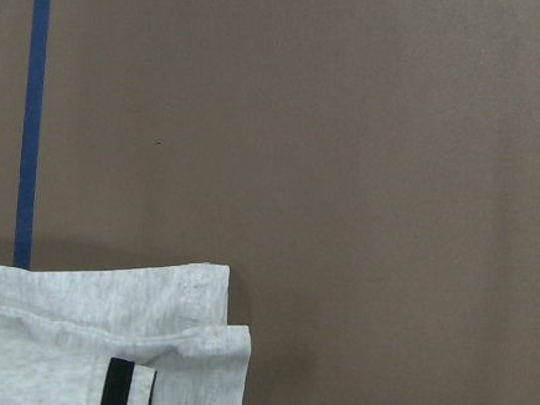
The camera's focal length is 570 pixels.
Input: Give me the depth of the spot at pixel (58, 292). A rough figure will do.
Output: 30 cm.
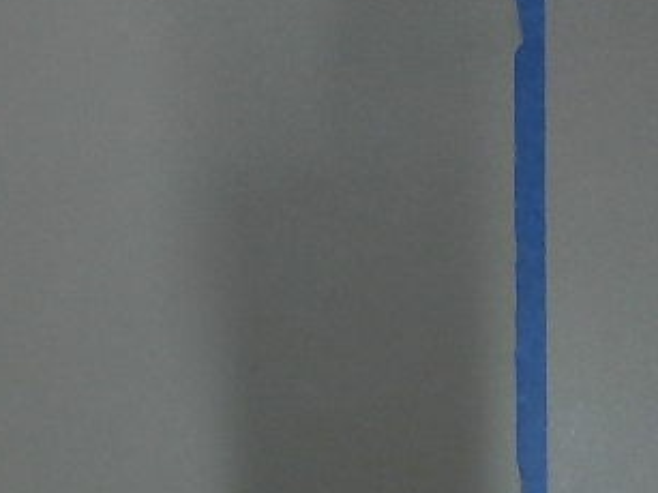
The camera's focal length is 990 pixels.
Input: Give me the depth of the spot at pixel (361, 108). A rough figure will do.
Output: 32 cm.
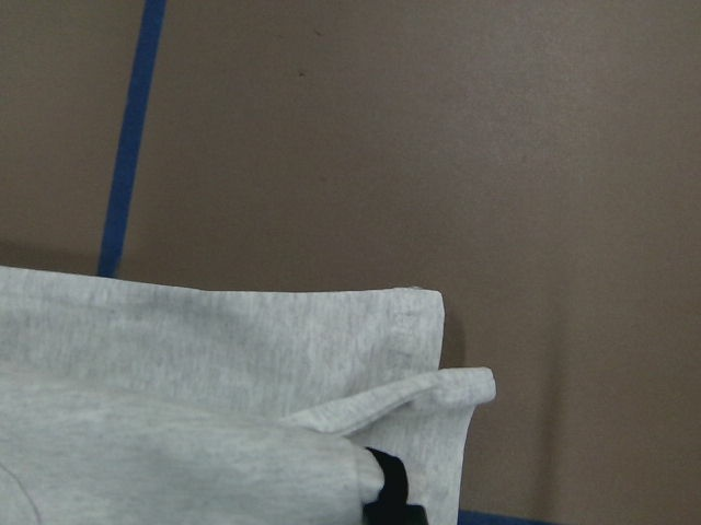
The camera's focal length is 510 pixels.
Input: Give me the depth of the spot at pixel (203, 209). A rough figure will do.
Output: 23 cm.
